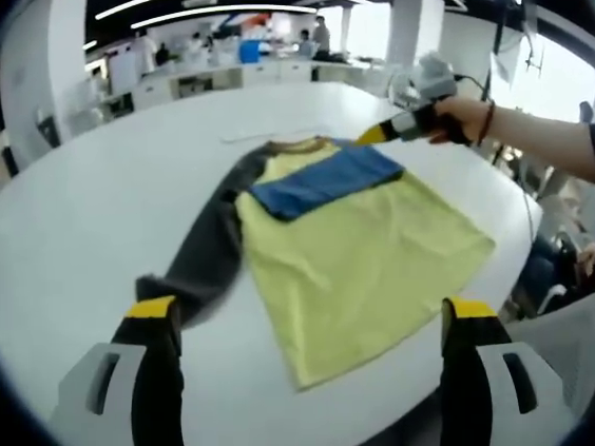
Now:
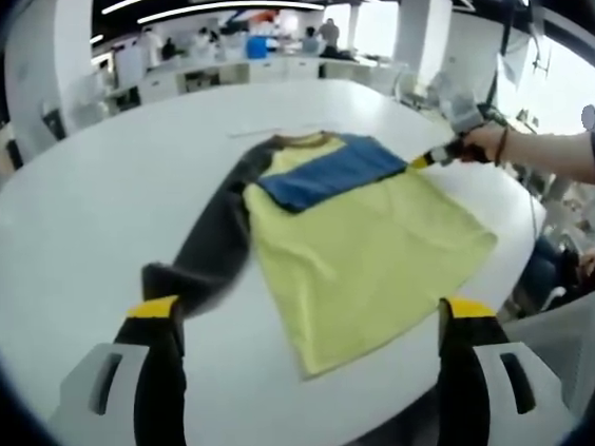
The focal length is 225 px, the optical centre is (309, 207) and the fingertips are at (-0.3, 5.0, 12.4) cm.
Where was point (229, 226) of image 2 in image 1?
[221, 236]
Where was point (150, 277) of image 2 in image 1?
[144, 289]
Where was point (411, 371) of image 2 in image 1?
[408, 380]
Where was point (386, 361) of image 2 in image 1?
[381, 371]
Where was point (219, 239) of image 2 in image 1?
[212, 249]
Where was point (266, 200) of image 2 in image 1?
[258, 209]
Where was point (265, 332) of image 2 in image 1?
[258, 342]
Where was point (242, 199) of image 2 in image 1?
[234, 208]
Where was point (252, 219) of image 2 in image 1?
[244, 229]
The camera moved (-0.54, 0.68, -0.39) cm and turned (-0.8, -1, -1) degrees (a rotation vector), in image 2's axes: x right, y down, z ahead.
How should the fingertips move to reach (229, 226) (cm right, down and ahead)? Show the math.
Match in image 1: (221, 236)
Lens distortion: small
With the camera's turn undone = (221, 236) rotated by (0.8, 1, 1) degrees = (225, 231)
Disparity in y = 231 − 226 = 5 px, too small to triangulate
Depth ≈ 27.5 cm
Right of the camera ≈ -10.2 cm
Down from the camera ≈ 2.4 cm
From the fingertips = (right, down, depth) − fingertips = (-10.2, 2.4, 27.5) − (-0.3, 5.0, 12.4) = (-9.9, -2.6, 15.1) cm
If I closed now, would that point be between the fingertips? no
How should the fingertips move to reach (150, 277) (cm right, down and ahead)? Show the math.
Match in image 1: (144, 289)
Lens distortion: too large to triangulate
Depth ≈ 20.9 cm
Right of the camera ≈ -18.9 cm
Down from the camera ≈ 8.3 cm
From the fingertips = (right, down, depth) − fingertips = (-18.9, 8.3, 20.9) − (-0.3, 5.0, 12.4) = (-18.6, 3.3, 8.5) cm
If I closed now, would that point be between the fingertips? no
